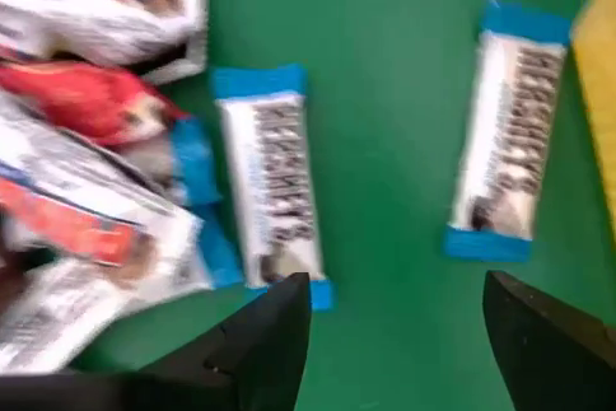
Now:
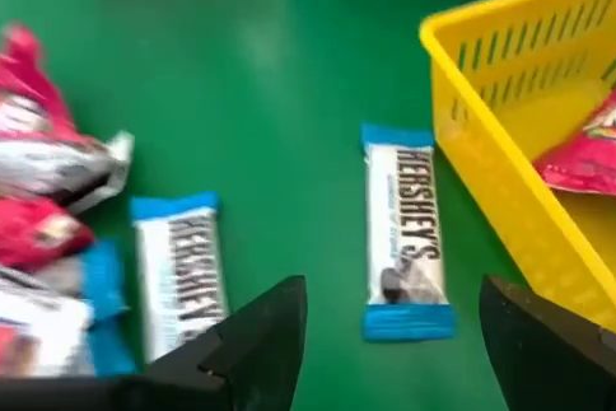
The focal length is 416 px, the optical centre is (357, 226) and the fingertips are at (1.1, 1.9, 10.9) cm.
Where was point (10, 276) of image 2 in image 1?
[109, 157]
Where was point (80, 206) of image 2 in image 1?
[160, 78]
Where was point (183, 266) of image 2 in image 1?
[273, 162]
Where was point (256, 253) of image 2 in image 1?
[345, 149]
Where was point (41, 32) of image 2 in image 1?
out of view
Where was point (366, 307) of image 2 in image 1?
[448, 228]
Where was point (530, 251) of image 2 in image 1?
out of view
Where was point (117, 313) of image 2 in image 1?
[212, 201]
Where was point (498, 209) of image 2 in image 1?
[614, 153]
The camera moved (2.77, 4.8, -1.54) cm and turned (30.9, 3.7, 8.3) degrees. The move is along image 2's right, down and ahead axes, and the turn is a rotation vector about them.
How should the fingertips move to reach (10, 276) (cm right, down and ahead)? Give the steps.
Same point in image 1: (109, 157)
Lens distortion: small
With the camera's turn undone = (109, 157) rotated by (-30.9, -3.7, -8.3) degrees = (56, 437)
Disparity in y = 437 - 276 = 161 px
Pixels from centre = 437 - 226 = 211 px
Depth = (focal length · move down - pixels from centre · move ahead) / disparity = (416 · 4.8 - 211 · (-1.54)) / 161 = (1996.8 - (-324.94)) / 161 = 2321.74 / 161 = 14.4 cm
Right of the camera ≈ -12.2 cm
Down from the camera ≈ 1.8 cm
From the fingertips = (right, down, depth) - fingertips = (-12.2, 1.8, 14.4) - (1.1, 1.9, 10.9) = (-13.3, -0.1, 3.5) cm
Between the fingers? no
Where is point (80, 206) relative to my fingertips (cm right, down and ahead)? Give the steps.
Same point in image 1: (160, 78)
Lens distortion: small
With the camera's turn undone = (160, 78) rotated by (-30.9, -3.7, -8.3) degrees = (128, 340)
Disparity in y = 340 - 206 = 134 px
Pixels from centre = 340 - 226 = 114 px
Depth = (focal length · move down - pixels from centre · move ahead) / disparity = (416 · 4.8 - 114 · (-1.54)) / 134 = (1996.8 - (-175.56)) / 134 = 2172.36 / 134 = 16.2 cm
Right of the camera = (x - centre x) · depth / focal length = (80 - 357) · 16.2 / 416 = -10.8 cm
Down from the camera = (y - centre y) · depth / focal length = (206 - 226) · 16.2 / 416 = -0.8 cm
From the fingertips = (right, down, depth) - fingertips = (-10.8, -0.8, 16.2) - (1.1, 1.9, 10.9) = (-11.9, -2.7, 5.3) cm
Between the fingers? no
